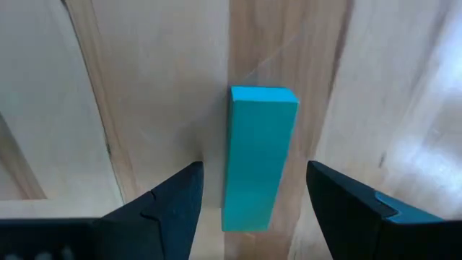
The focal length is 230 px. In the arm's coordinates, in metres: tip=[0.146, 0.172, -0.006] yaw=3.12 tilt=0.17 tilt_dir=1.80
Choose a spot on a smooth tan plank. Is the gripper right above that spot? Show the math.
Smooth tan plank: pixel (392, 133)
Going straight down, the gripper lands at: (258, 170)
Error right in the image: about 0.069 m
Error up in the image: about 0.010 m
Image right, in the arm's axes = (cos(yaw), sin(yaw)) = (cos(3.12), sin(3.12)) = (-1.000, 0.022)
Image up, in the arm's axes = (-sin(yaw), cos(yaw)) = (-0.022, -1.000)
Move = error right * image right + error up * image up = 0.069 * (-1.000, 0.022) + 0.010 * (-0.022, -1.000) = (-0.069, -0.008) m
Target = tip + move = (0.146, 0.172) + (-0.069, -0.008) = (0.077, 0.164) m
Distance to move = sqrt((-0.069)^2 + (-0.008)^2) = 0.069 m
Lined up (within 0.02 m)? 0.069 >= 0.02, so no
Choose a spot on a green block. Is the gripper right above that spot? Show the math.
Green block: pixel (263, 107)
Going straight down, the gripper lands at: (258, 170)
Error right in the image: about -0.001 m
Error up in the image: about 0.035 m
Image right, in the arm's axes = (cos(yaw), sin(yaw)) = (cos(3.12), sin(3.12)) = (-1.000, 0.022)
Image up, in the arm's axes = (-sin(yaw), cos(yaw)) = (-0.022, -1.000)
Move = error right * image right + error up * image up = -0.001 * (-1.000, 0.022) + 0.035 * (-0.022, -1.000) = (0.000, -0.035) m
Target = tip + move = (0.146, 0.172) + (0.000, -0.035) = (0.146, 0.137) m
Distance to move = sqrt(0.000^2 + (-0.035)^2) = 0.035 m
Lined up (within 0.02 m)? 0.035 >= 0.02, so no
